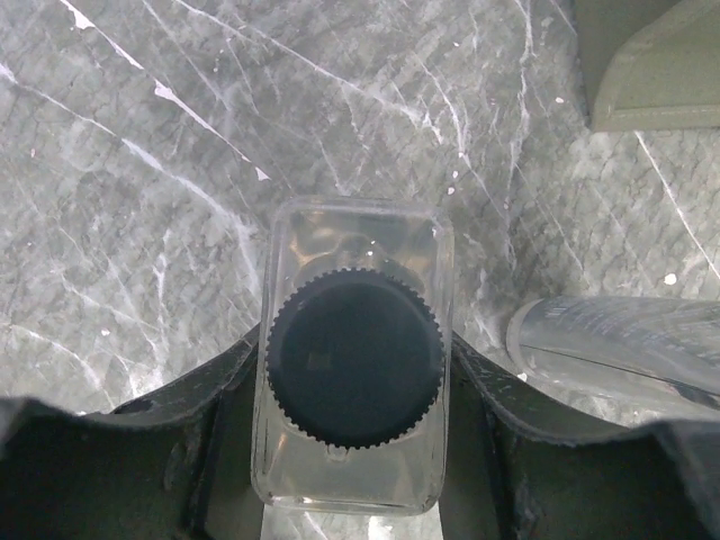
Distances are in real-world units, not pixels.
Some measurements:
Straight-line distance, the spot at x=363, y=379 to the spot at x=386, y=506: 3.7 centimeters.
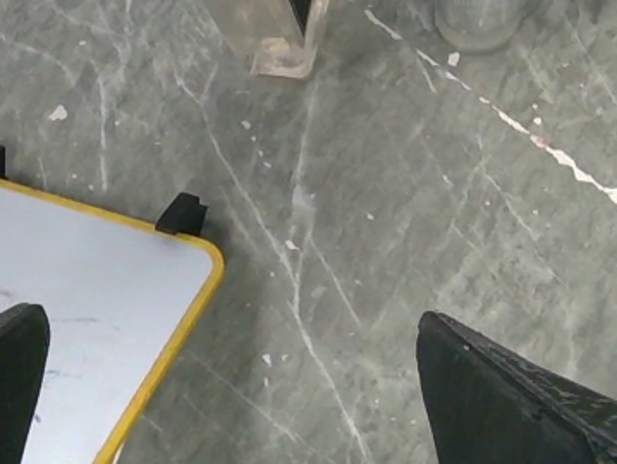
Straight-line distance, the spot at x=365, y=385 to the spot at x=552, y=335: 10.0 centimeters.
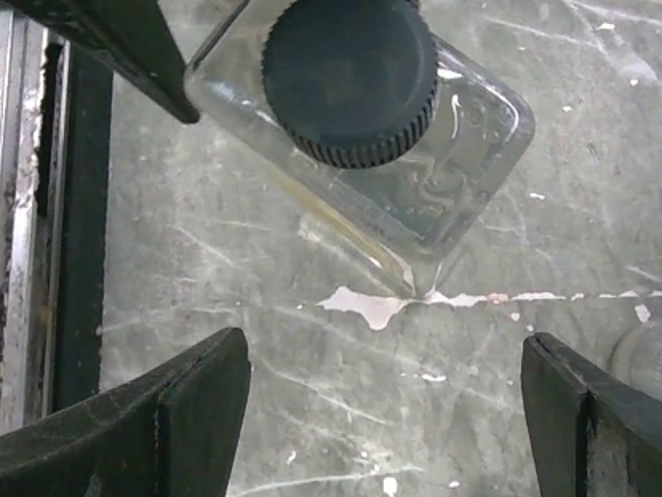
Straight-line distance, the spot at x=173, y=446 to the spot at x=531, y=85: 26.0 centimeters.
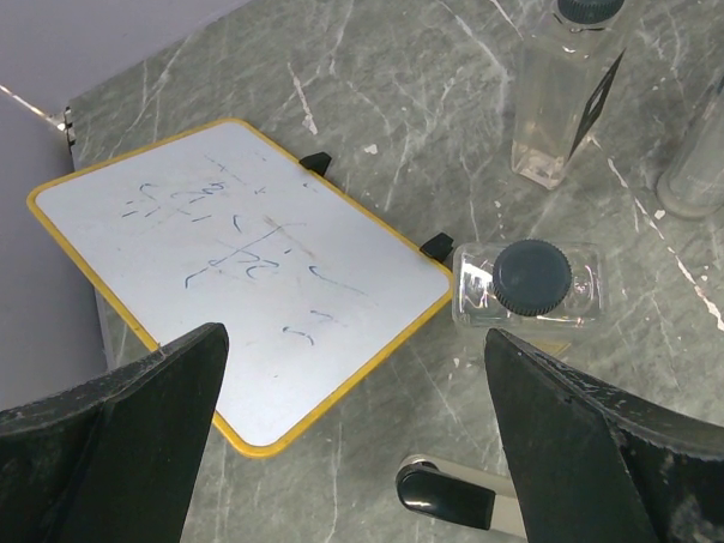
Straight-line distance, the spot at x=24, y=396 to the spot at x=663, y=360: 52.2 centimeters.
